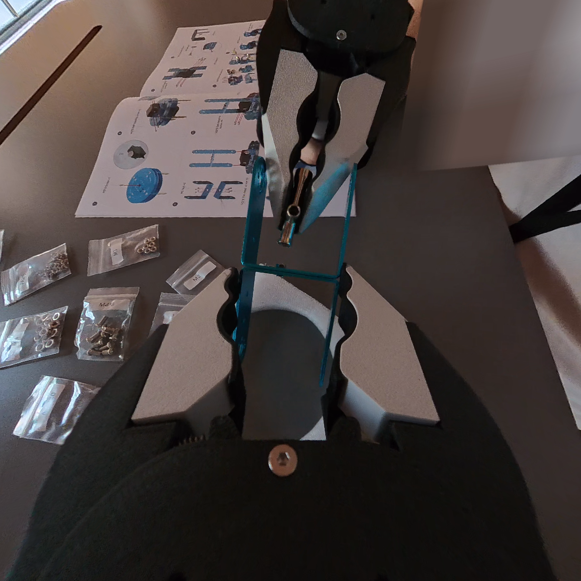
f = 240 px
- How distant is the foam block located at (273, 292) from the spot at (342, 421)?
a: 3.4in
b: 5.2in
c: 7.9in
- b
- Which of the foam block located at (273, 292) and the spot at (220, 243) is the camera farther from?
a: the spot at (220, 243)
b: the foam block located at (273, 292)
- a
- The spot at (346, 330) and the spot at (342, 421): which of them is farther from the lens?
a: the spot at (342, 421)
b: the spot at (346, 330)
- b
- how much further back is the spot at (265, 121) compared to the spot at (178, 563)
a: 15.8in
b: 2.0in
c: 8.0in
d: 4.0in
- d
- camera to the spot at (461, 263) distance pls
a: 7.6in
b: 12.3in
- a
